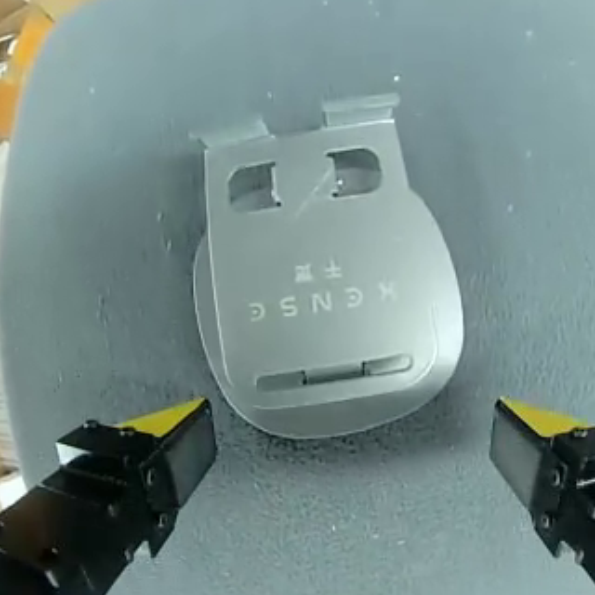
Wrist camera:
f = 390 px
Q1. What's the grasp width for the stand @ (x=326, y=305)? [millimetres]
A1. Roughly 88 mm

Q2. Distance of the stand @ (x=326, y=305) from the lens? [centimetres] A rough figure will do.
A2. Roughly 11 cm

